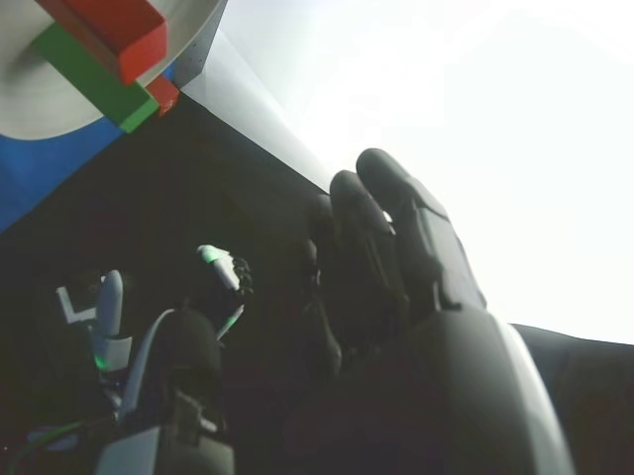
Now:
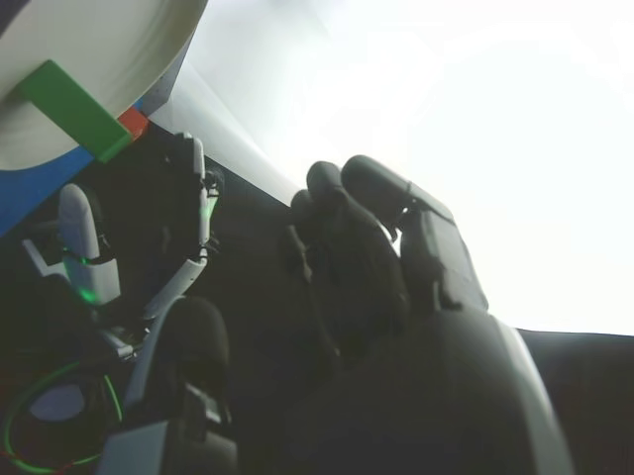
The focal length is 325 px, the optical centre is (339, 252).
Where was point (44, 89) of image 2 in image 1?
[60, 47]
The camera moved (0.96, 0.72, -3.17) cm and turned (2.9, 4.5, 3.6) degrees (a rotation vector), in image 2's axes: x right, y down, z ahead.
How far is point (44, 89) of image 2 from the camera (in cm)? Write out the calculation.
Same point in image 1: (60, 47)
Lens distortion: too large to triangulate
Depth by eye ≈ 20.8 cm
